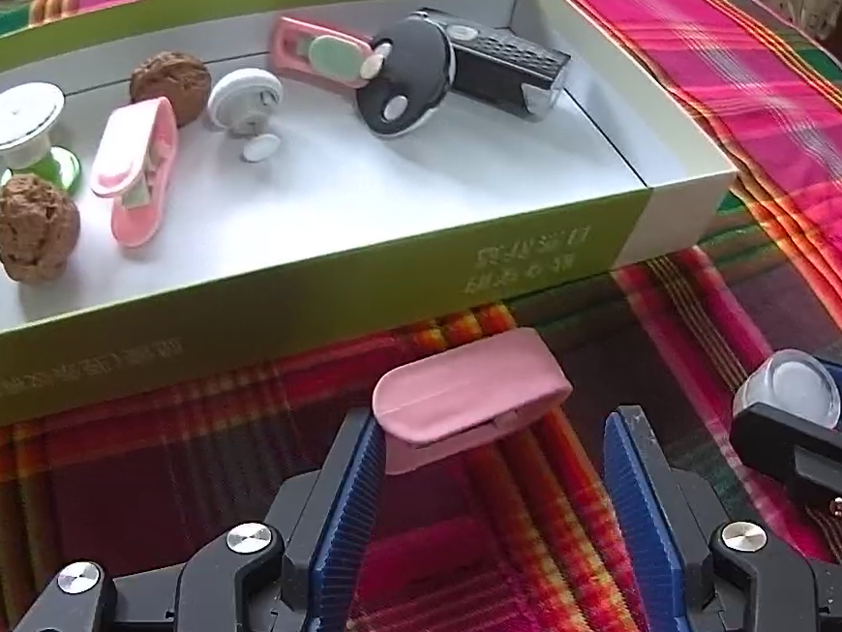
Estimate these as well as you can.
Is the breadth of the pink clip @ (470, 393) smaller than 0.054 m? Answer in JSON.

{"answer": true}

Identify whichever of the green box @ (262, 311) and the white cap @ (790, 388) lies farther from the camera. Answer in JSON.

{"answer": "white cap"}

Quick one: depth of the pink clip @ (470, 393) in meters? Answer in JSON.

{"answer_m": 0.120}

